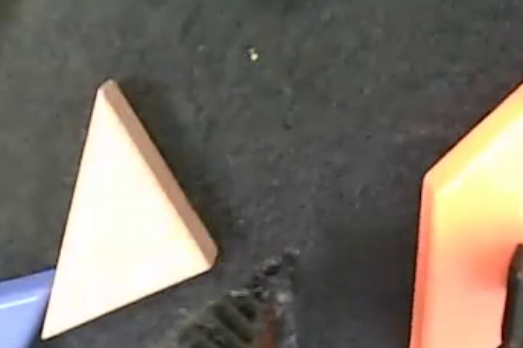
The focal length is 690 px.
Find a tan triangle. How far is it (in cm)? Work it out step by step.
Location: (122, 215)
Endpoints: (69, 208), (215, 242)
Apparent size = sqrt((215 - 69)^2 + (242 - 208)^2) = 150 px
Real size: about 2.5 cm
Distance from the camera = focal length * real size / apparent size = 690 * 2.5 / 150 = 11.5 cm
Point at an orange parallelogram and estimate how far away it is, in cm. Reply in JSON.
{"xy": [502, 208], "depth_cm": 12.1}
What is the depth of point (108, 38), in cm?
11.5
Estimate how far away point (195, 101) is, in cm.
11.9
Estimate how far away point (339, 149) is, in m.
0.123
